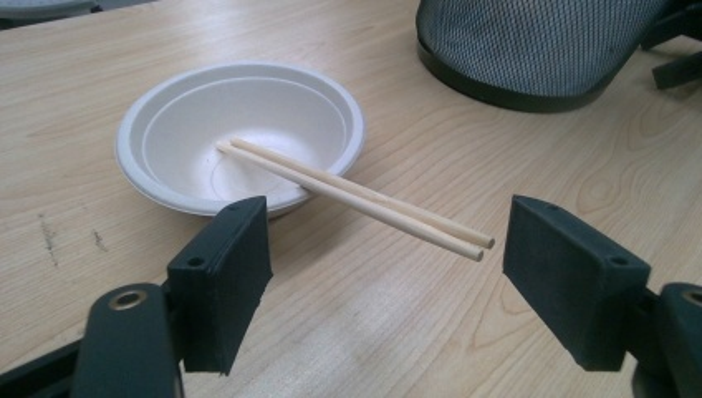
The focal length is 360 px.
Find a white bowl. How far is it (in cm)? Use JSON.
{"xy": [272, 103], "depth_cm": 24.6}
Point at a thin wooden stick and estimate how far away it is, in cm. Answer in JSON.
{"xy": [366, 206], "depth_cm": 15.8}
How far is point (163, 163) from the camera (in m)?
0.207
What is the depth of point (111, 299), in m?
0.065
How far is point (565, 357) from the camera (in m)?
0.169
